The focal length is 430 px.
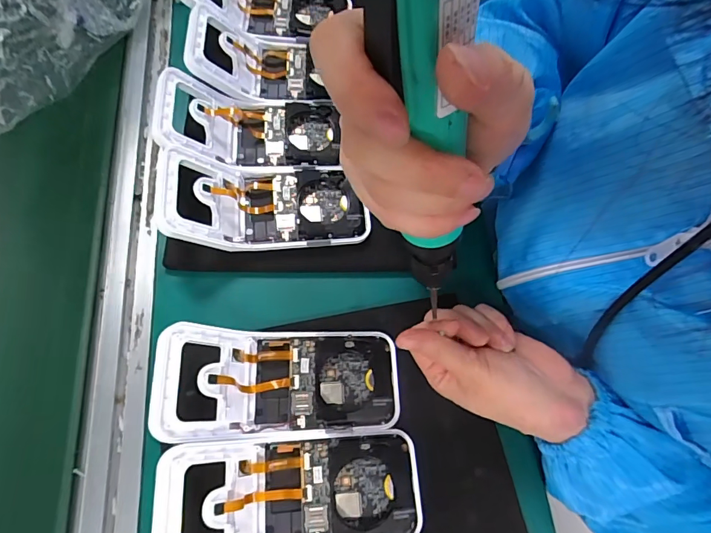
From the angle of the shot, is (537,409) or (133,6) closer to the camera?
(537,409)

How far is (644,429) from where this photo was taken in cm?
27.7

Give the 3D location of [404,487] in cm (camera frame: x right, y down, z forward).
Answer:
(3.4, 15.4, 30.3)

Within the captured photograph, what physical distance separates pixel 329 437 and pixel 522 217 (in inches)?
8.38

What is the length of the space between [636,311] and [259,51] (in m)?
0.410

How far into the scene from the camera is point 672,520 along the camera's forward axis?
27.5 cm

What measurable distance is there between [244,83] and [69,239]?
268 millimetres

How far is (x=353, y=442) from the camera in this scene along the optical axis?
31.4 centimetres

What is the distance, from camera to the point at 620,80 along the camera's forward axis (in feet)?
0.819

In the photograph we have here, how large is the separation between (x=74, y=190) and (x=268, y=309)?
10.79 inches

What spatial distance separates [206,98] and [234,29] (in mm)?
87

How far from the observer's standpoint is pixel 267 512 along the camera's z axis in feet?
0.986

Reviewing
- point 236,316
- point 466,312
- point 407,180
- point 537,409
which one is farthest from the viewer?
point 236,316

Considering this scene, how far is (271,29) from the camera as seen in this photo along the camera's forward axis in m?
0.468

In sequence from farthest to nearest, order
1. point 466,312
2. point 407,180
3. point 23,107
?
point 23,107 → point 466,312 → point 407,180

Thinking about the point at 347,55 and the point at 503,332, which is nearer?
the point at 347,55

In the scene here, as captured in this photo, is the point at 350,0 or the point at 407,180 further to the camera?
the point at 350,0

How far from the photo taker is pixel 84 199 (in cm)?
47.2

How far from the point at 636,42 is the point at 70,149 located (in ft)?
1.613

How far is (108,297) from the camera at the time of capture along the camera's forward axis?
36.8cm

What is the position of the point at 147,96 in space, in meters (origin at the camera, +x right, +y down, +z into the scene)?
(-0.220, -0.179, 0.459)

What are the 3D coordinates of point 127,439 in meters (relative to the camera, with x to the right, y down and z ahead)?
(-0.174, 0.132, 0.332)

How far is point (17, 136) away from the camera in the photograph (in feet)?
1.404
